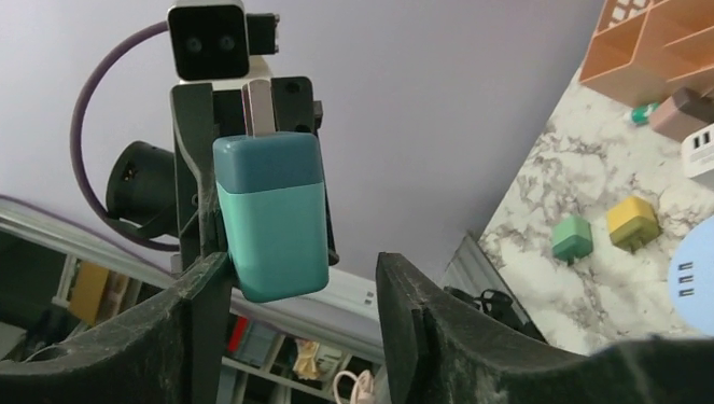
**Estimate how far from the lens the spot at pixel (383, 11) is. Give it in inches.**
29.7 in

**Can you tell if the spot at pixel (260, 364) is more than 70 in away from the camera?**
yes

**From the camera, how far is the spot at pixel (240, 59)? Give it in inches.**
10.4 in

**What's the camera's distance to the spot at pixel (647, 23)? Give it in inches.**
19.5 in

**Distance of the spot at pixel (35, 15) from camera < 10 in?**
no

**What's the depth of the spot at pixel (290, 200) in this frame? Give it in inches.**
4.9 in

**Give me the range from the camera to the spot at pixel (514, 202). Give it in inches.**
31.0 in

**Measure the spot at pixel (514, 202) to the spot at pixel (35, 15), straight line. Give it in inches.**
33.4 in

